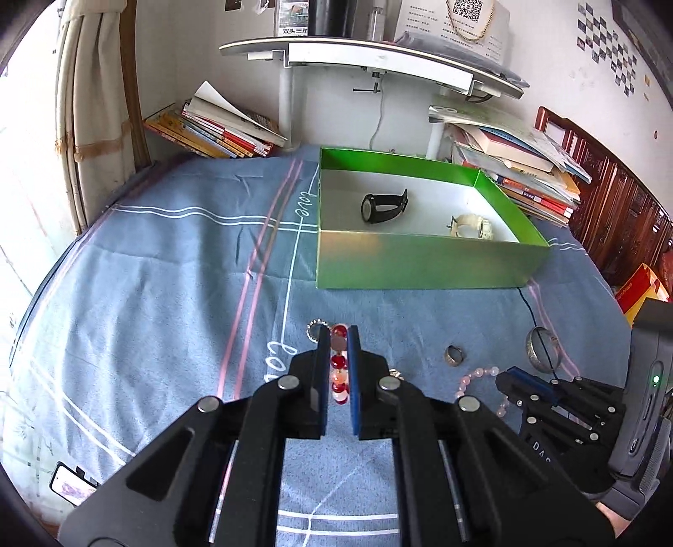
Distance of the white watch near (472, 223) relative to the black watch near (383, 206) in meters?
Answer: 0.134m
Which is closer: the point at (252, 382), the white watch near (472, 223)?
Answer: the point at (252, 382)
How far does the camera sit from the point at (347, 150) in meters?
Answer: 0.351m
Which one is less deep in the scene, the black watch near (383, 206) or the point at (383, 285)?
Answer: the point at (383, 285)
